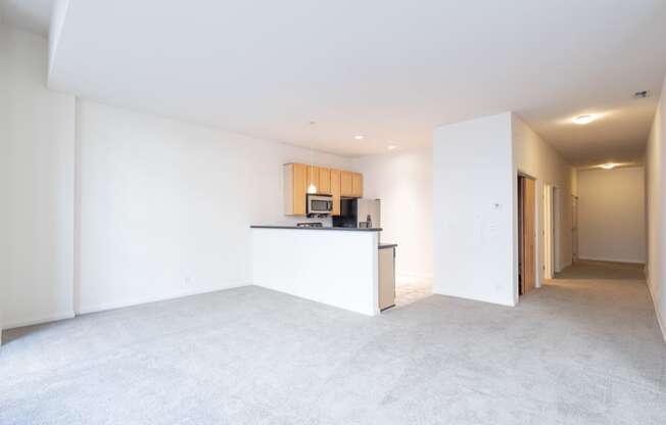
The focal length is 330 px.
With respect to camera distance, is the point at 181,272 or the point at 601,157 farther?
the point at 601,157

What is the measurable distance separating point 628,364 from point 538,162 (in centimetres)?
401

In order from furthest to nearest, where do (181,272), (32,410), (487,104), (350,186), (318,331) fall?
(350,186) > (181,272) > (487,104) > (318,331) > (32,410)

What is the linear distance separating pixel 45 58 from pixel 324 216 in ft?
16.4

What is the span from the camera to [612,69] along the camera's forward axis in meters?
3.27

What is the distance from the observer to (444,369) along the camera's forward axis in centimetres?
258

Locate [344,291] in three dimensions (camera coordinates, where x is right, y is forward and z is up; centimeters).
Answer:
(16, 437, -106)

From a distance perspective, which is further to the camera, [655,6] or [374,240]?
[374,240]

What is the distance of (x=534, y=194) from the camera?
565 cm

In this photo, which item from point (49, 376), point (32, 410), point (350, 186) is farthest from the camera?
point (350, 186)

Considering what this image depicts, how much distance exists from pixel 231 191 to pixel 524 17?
4685mm

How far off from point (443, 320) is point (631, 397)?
1.79 m

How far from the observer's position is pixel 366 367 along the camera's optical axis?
262cm

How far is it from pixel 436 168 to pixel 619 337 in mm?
3027

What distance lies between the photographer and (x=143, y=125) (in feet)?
15.4

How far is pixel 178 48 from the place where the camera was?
2.87 metres

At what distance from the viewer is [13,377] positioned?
2.47 m

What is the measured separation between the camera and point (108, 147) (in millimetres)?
4387

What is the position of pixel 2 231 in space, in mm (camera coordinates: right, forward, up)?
(-3572, 3535, -204)

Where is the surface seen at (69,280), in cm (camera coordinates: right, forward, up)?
(-318, 395, -82)

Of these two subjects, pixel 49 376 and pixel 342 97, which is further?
pixel 342 97

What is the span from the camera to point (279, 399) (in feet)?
7.11

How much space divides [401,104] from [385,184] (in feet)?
10.8
